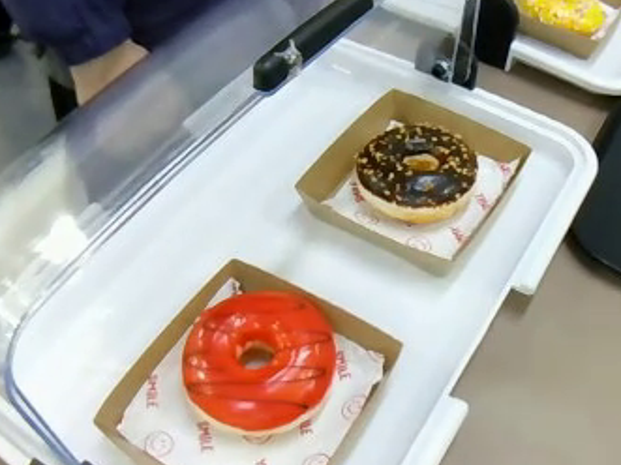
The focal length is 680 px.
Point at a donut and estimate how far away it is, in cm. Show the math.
Position in the image: (257, 355)
Edges: (182, 362), (334, 362)
Span in the image = 334 - 182 = 152 px
Physical span ≈ 9.1 cm
Depth = focal length * physical span / span in the image = 680 * 9.1 / 152 = 40.7 cm
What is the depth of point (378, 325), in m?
0.448
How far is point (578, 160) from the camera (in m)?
0.538
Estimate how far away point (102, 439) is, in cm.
38.4
